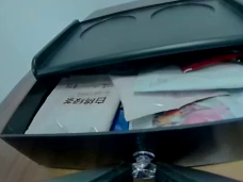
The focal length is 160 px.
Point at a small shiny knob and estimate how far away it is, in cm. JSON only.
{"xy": [142, 164], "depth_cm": 11.0}
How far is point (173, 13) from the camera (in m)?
0.199
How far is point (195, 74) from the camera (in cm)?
14.4
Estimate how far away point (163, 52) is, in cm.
13.6
